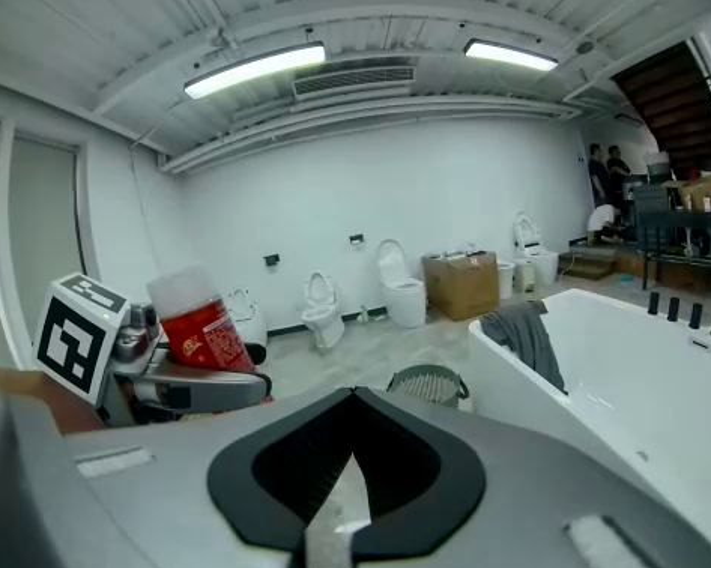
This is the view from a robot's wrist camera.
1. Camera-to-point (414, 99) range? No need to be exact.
Its depth is about 7ft.
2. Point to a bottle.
(200, 331)
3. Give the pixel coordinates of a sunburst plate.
I'd need a view that shows the sunburst plate, and this one doesn't.
